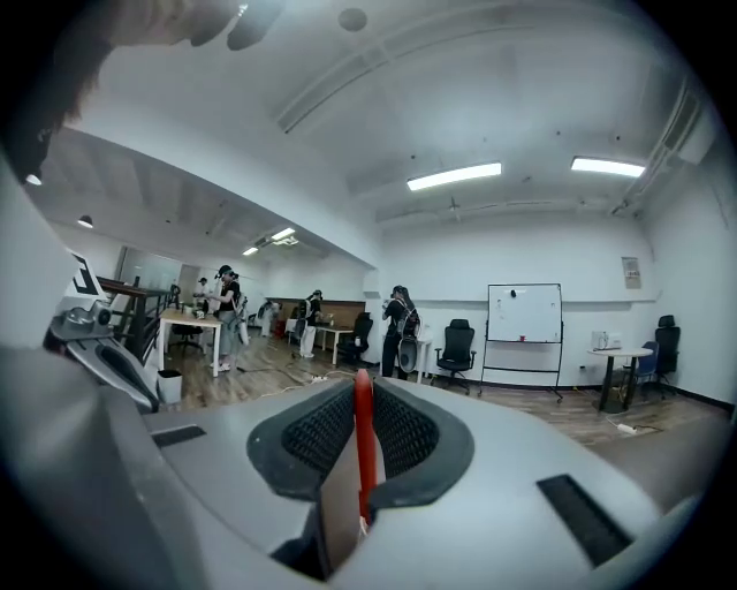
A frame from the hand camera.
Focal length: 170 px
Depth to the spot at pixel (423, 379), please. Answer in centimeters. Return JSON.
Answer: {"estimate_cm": 286.9}
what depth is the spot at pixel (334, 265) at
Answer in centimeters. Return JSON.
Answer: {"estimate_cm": 486.6}
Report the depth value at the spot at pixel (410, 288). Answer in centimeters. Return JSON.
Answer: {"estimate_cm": 350.1}
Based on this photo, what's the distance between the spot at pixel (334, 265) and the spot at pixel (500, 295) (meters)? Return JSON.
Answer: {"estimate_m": 4.003}
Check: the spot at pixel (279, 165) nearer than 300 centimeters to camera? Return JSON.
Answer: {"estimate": true}
